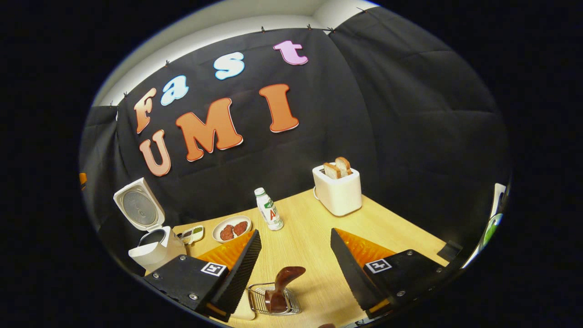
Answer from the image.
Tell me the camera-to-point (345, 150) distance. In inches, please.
32.7
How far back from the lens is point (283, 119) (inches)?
28.5
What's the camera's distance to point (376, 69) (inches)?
22.2
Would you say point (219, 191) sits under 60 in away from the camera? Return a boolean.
true
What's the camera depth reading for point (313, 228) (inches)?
17.7
